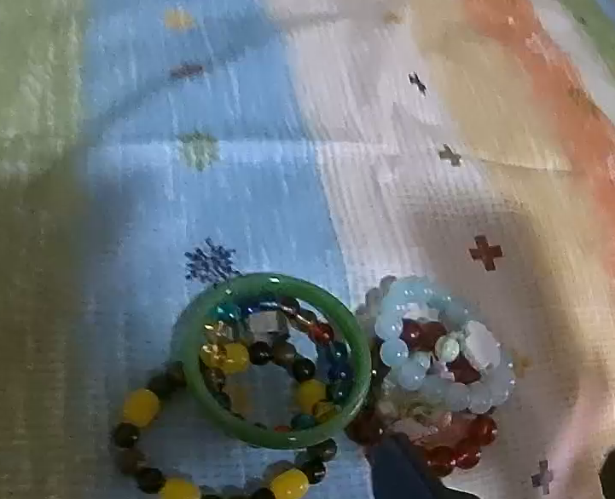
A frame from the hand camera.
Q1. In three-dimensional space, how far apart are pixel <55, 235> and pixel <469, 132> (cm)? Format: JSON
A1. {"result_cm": 24.3}

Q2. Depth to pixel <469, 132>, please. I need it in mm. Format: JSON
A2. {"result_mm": 310}

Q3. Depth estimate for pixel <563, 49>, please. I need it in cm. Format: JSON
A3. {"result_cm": 44.4}

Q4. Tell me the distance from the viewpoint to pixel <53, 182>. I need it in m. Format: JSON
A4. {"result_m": 0.214}

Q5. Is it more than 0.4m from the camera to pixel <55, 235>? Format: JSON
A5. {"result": false}

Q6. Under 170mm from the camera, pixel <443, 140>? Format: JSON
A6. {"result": false}

